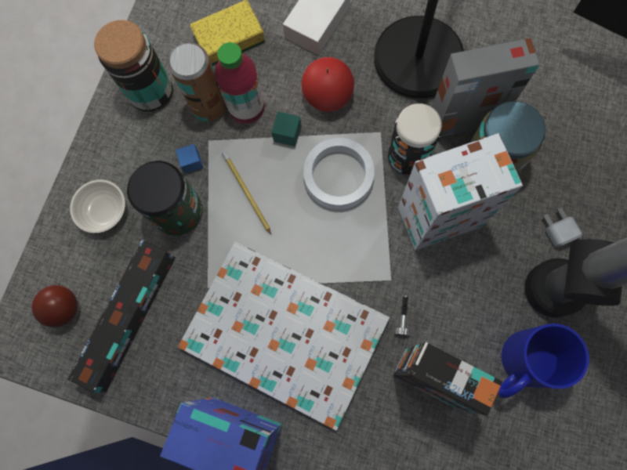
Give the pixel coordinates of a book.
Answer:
[284, 334]

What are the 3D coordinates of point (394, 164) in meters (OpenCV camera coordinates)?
(0.115, -0.099, 0.818)

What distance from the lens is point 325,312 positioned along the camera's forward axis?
0.78 metres

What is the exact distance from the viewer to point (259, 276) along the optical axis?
791 millimetres

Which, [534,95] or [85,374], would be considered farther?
[534,95]

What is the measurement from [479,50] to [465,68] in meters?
0.03

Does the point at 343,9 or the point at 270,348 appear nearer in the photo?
the point at 270,348

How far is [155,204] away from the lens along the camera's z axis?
2.371 feet

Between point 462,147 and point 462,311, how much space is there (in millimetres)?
248

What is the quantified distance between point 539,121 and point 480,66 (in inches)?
4.38

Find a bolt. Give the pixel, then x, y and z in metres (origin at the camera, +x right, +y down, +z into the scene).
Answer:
(403, 319), at (0.120, 0.113, 0.774)

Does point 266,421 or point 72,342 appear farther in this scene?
point 72,342

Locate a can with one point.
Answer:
(164,197)

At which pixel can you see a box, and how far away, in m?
(457, 190), 0.636 m

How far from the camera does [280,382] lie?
756mm

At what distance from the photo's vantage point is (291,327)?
2.534ft

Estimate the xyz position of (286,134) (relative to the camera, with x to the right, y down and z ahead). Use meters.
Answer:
(-0.038, -0.143, 0.819)

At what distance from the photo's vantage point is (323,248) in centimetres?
81.2

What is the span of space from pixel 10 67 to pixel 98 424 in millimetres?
1190

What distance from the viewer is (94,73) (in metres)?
1.89

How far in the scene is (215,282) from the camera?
31.13 inches
